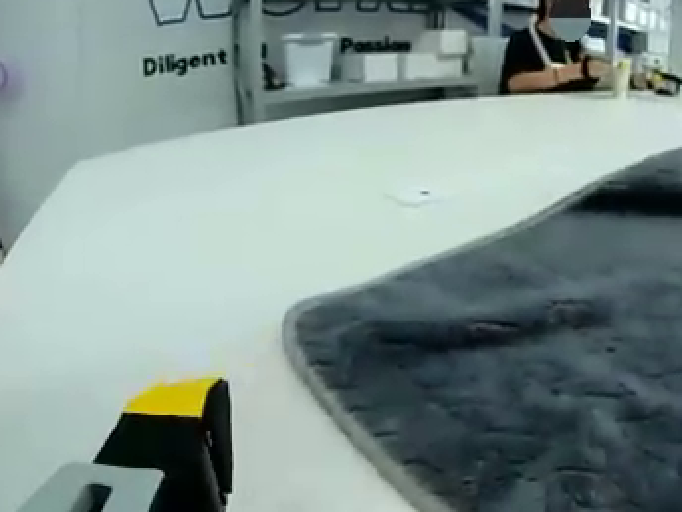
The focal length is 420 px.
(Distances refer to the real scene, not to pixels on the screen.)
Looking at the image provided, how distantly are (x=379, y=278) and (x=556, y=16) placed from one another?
164.1 cm

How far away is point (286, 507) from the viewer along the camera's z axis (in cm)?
15.2

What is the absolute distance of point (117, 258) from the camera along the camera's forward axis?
36.6cm

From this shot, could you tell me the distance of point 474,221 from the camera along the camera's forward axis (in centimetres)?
37.5

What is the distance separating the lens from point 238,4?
2.17 metres

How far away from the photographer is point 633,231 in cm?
30.4

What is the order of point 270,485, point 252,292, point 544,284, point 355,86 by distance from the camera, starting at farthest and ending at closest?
point 355,86 > point 252,292 > point 544,284 > point 270,485

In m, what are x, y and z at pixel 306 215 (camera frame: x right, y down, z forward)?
(-0.035, -0.040, 0.424)

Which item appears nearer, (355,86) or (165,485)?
(165,485)

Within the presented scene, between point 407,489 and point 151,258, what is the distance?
0.991 feet

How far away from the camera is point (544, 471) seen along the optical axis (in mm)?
140

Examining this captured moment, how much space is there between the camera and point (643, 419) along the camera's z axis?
0.15 meters

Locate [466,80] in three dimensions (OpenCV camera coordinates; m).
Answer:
(0.722, -1.047, 2.269)

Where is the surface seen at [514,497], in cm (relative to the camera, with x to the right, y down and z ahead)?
(5.9, 9.6, 13.4)

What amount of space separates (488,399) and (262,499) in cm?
11.3

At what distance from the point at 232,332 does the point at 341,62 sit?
2.47 meters

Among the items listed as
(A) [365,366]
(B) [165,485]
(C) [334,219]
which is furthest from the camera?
(C) [334,219]

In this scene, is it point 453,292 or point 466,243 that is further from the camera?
point 466,243

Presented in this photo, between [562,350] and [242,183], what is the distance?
1.447ft

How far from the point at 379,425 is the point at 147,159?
0.69 m

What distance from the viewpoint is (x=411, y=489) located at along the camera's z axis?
0.15 metres

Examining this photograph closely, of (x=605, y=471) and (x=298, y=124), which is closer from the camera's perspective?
(x=605, y=471)

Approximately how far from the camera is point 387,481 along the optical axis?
158 mm
